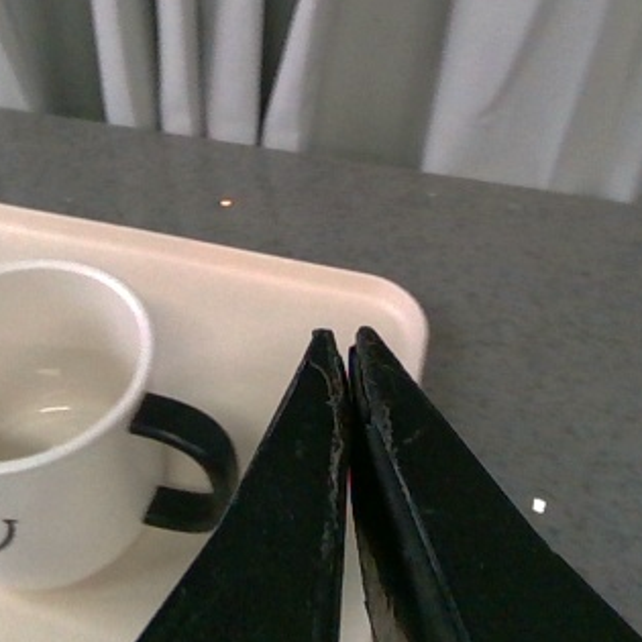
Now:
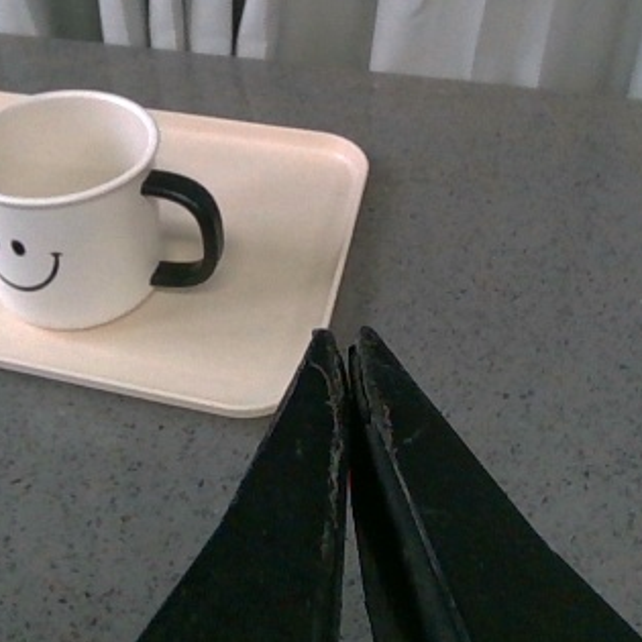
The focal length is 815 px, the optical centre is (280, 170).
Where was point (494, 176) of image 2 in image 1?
[584, 338]
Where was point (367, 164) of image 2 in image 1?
[425, 321]
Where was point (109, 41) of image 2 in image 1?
[112, 121]
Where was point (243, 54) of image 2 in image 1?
[271, 144]
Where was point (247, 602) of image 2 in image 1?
on the gripper
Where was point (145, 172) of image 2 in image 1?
[137, 400]
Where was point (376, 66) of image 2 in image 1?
[430, 166]
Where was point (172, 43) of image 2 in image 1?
[186, 128]
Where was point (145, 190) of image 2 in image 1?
[135, 429]
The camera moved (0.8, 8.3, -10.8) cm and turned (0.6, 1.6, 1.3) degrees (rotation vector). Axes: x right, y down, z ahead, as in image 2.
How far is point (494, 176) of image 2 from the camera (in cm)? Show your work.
In image 1: (584, 338)
Lens distortion: small
With the camera's turn undone = (584, 338) rotated by (-0.6, -1.6, -1.3) degrees = (563, 339)
Disparity in y = 339 − 176 = 163 px
Pixels from centre = 339 − 170 = 169 px
Depth = (focal length × move down − pixels from centre × move ahead) ÷ disparity = (815 × 8.3 − 169 × (-10.8)) ÷ 163 = (6764.5 − (-1825.2)) ÷ 163 = 8589.7 ÷ 163 = 52.7 cm
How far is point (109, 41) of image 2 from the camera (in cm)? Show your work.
In image 1: (112, 121)
Lens distortion: small
With the camera's turn undone = (112, 121) rotated by (-0.6, -1.6, -1.3) degrees = (87, 133)
Disparity in y = 133 − 41 = 92 px
Pixels from centre = 133 − 170 = -37 px
Depth = (focal length × move down − pixels from centre × move ahead) ÷ disparity = (815 × 8.3 − (-37) × (-10.8)) ÷ 92 = (6764.5 − 399.6) ÷ 92 = 6364.9 ÷ 92 = 69.2 cm
